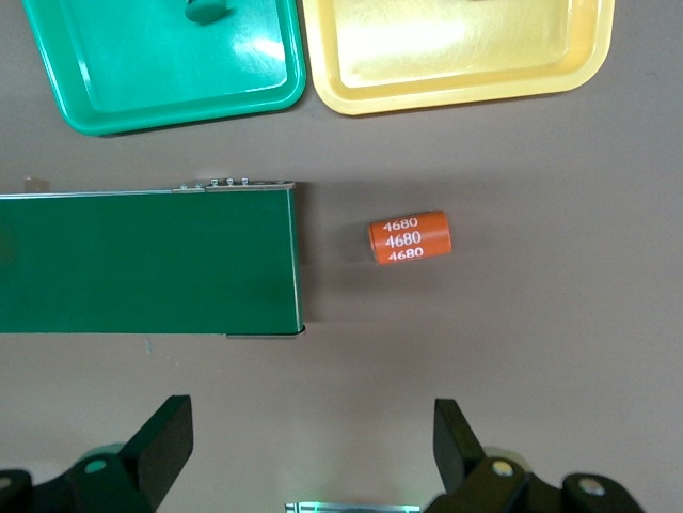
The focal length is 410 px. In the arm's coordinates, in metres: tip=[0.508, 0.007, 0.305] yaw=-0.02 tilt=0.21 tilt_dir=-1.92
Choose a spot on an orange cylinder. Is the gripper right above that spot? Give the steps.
Orange cylinder: at (416, 235)
Spot straight below the gripper: (350, 225)
Offset right in the picture ~ 0.068 m
Offset up in the picture ~ 0.000 m
Picture right, in the arm's axes = (cos(yaw), sin(yaw)) = (cos(-0.02), sin(-0.02)) = (1.000, -0.020)
Picture up, in the arm's axes = (-sin(yaw), cos(yaw)) = (0.020, 1.000)
Move = offset right * picture right + offset up * picture up = 0.068 * (1.000, -0.020) + 0.000 * (0.020, 1.000) = (0.068, -0.001) m
Goal = tip + move = (0.508, 0.007) + (0.068, -0.001) = (0.576, 0.006) m
Distance to move = sqrt(0.068**2 + (-0.001)**2) = 0.068 m
Lined up (within 0.02 m)? 0.068 >= 0.02, so no
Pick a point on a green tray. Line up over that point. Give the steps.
Green tray: at (131, 66)
Spot straight below the gripper: (350, 225)
Offset right in the picture ~ -0.221 m
Offset up in the picture ~ 0.166 m
Picture right, in the arm's axes = (cos(yaw), sin(yaw)) = (cos(-0.02), sin(-0.02)) = (1.000, -0.020)
Picture up, in the arm's axes = (-sin(yaw), cos(yaw)) = (0.020, 1.000)
Move = offset right * picture right + offset up * picture up = -0.221 * (1.000, -0.020) + 0.166 * (0.020, 1.000) = (-0.218, 0.170) m
Goal = tip + move = (0.508, 0.007) + (-0.218, 0.170) = (0.290, 0.177) m
Distance to move = sqrt((-0.218)**2 + 0.170**2) = 0.276 m
Already lined up (within 0.02 m)? 0.276 >= 0.02, so no
